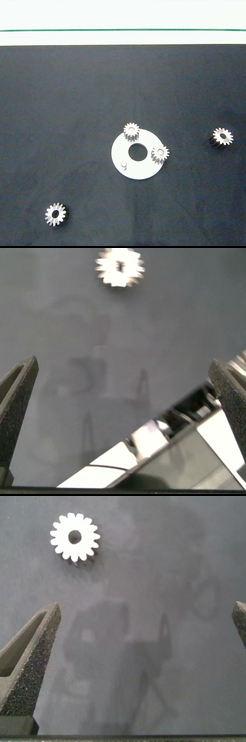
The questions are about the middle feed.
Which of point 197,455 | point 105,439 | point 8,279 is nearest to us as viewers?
point 8,279

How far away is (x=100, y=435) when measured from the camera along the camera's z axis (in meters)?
0.27

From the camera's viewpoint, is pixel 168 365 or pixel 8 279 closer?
pixel 8 279

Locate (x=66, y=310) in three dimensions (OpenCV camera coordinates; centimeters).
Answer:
(-6.5, -6.9, 25.0)

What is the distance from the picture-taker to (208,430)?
0.30 m

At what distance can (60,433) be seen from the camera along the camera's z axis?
0.849 feet

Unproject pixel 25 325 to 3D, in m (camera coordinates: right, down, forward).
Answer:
(-0.110, -0.051, 0.241)

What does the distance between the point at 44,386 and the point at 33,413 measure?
1.34 inches

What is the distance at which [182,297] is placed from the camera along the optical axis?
280 millimetres

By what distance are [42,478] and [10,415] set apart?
0.21m

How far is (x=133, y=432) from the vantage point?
0.28m

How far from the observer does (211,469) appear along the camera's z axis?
1.015 ft

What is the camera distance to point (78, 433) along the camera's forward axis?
0.26 metres

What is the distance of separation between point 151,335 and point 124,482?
7.34 inches

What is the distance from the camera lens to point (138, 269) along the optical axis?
24.1cm

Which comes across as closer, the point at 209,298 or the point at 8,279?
the point at 8,279

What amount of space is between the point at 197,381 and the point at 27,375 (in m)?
0.24

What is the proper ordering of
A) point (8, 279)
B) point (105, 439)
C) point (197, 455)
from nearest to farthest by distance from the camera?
point (8, 279) < point (105, 439) < point (197, 455)

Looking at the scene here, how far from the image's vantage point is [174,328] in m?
0.28

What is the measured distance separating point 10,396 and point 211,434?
282mm

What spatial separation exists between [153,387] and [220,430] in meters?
0.11

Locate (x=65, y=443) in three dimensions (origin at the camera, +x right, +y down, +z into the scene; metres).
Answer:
(-0.069, 0.087, 0.261)

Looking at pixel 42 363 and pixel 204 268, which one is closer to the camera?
pixel 42 363
